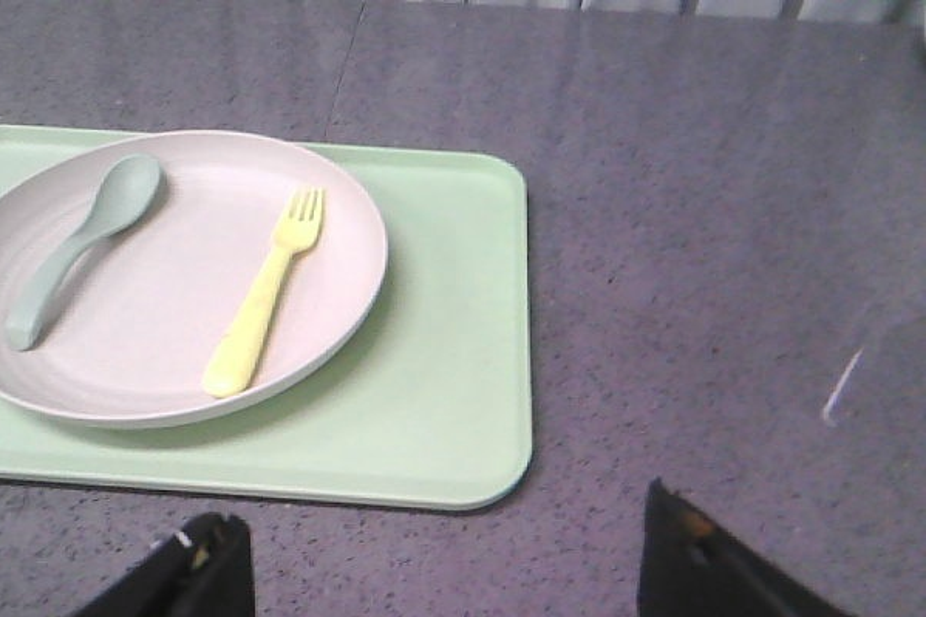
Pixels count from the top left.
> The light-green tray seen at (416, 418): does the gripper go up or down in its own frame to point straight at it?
down
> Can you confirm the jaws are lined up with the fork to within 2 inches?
no
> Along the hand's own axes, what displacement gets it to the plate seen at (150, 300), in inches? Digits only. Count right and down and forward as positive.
(-6.1, 1.9, 11.7)
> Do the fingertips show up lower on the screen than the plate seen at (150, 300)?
yes
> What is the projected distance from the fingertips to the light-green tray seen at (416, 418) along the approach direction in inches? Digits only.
9.2
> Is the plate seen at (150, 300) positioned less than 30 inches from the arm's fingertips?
yes
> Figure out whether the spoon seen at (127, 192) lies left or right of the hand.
left
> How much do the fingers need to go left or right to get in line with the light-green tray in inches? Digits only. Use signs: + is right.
-0.4
